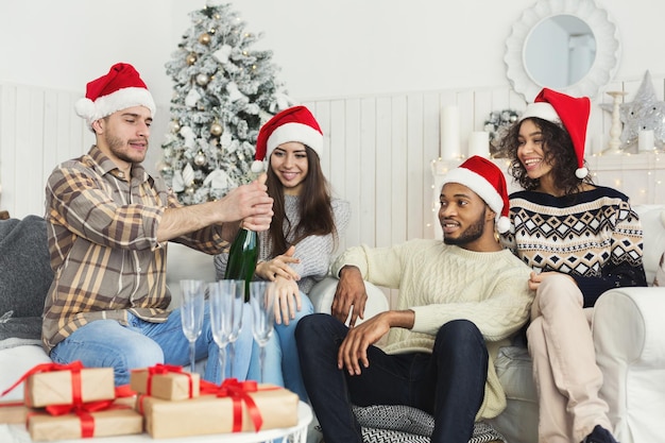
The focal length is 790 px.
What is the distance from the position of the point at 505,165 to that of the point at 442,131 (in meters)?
0.48

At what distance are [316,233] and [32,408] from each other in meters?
1.56

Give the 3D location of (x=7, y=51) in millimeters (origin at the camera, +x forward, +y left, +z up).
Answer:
(4492, 1836, 961)

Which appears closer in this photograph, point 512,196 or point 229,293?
point 229,293

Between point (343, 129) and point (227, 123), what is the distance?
2.85ft

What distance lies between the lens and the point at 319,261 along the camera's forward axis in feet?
8.97

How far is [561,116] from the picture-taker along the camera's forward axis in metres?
2.83

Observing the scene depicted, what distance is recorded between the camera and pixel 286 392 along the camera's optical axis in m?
1.44

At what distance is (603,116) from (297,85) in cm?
186

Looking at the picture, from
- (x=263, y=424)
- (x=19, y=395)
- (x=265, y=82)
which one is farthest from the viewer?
(x=265, y=82)

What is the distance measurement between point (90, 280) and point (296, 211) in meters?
0.95

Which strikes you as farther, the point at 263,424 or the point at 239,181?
the point at 239,181

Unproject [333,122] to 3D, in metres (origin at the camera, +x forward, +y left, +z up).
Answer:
(4.93, 0.00, 0.61)

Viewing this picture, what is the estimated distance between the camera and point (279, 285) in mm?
2342

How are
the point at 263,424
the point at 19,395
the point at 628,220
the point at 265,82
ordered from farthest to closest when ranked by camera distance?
the point at 265,82 > the point at 628,220 > the point at 19,395 > the point at 263,424

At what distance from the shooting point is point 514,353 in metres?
2.43

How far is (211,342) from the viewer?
210cm

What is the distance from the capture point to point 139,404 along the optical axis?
1363 millimetres

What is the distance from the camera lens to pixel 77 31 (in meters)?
4.83

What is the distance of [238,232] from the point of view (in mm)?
2340

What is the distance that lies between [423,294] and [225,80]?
84.9 inches

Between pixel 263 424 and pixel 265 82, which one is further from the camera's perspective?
pixel 265 82

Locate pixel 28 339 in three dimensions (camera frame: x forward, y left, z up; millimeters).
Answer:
(2387, 915, -354)
